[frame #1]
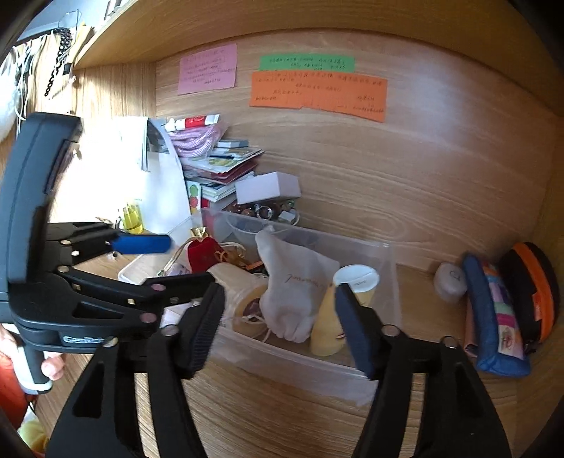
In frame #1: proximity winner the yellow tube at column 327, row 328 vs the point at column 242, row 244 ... the yellow tube at column 327, row 328
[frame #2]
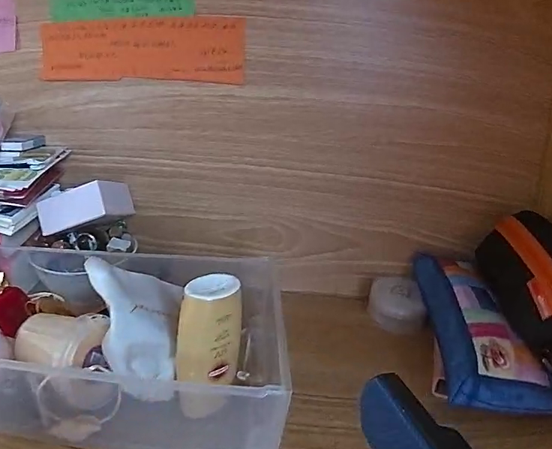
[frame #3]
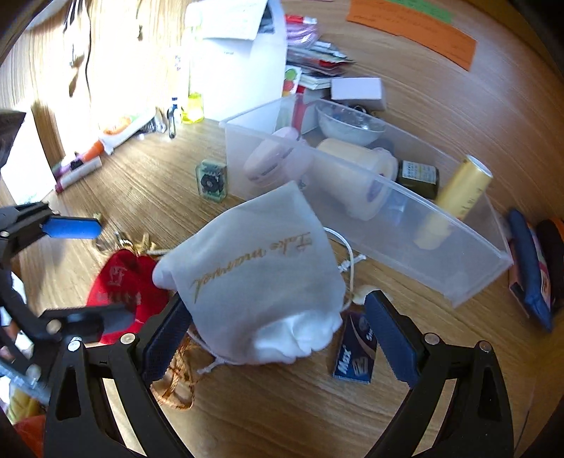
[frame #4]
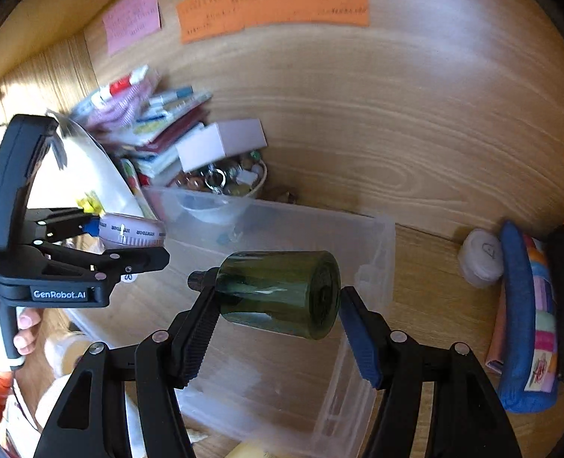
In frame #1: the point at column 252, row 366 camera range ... 16.8 cm
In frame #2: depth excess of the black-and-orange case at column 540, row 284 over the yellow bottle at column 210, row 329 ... 4.7 cm
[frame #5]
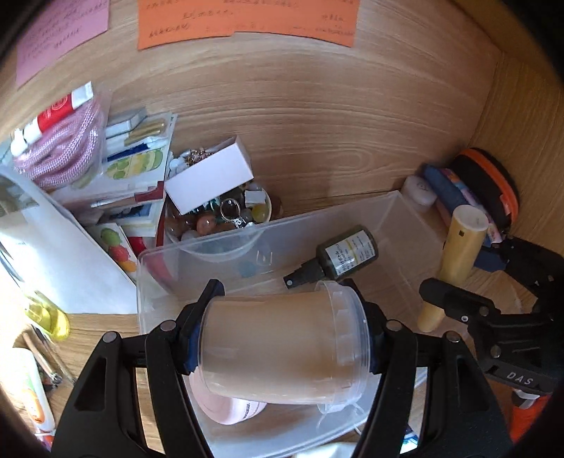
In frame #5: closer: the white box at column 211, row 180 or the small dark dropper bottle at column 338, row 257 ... the white box
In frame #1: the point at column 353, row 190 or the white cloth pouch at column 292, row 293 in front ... the white cloth pouch at column 292, row 293
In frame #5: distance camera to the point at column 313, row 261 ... 20.2 cm
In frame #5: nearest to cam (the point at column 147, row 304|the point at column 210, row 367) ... the point at column 210, row 367
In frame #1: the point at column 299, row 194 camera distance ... 34.2 cm
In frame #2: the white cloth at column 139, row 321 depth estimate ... 28.8 cm
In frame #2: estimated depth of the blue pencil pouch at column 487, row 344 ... 32.5 cm
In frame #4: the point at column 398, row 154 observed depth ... 20.4 cm
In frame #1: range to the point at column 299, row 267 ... 19.5 cm
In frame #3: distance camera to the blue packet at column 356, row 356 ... 11.5 cm
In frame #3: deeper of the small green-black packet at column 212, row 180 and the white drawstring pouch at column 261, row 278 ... the small green-black packet
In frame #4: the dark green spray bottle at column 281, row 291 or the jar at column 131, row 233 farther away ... the jar
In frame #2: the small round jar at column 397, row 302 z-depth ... 44.4 cm
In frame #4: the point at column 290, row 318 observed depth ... 9.0 cm
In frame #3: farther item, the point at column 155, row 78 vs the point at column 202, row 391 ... the point at column 155, row 78
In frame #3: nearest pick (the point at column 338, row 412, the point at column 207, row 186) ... the point at column 338, row 412
